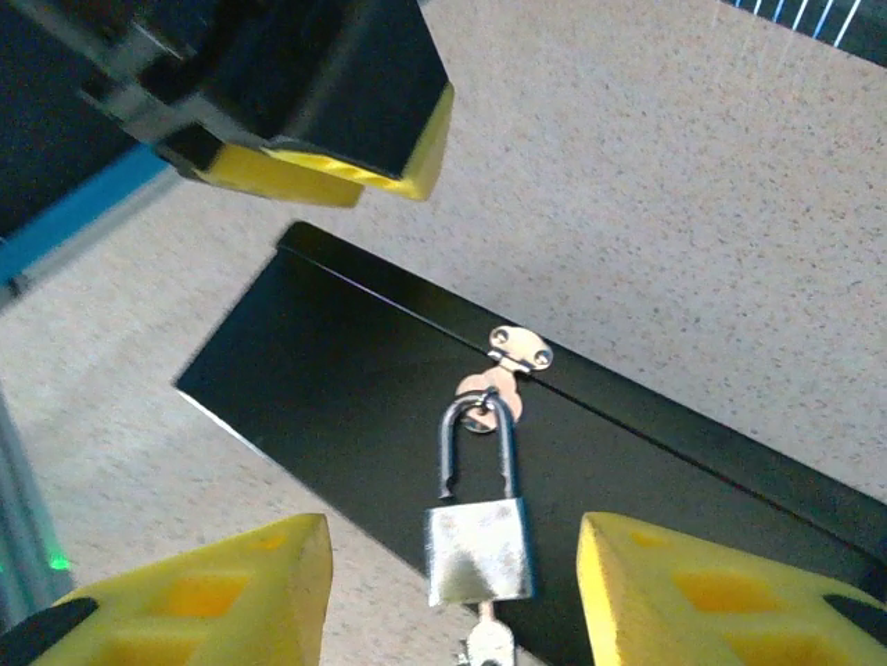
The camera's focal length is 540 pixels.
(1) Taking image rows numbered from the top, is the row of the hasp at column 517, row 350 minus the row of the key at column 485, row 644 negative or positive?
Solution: negative
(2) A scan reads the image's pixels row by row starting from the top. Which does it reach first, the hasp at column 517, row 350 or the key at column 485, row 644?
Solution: the hasp
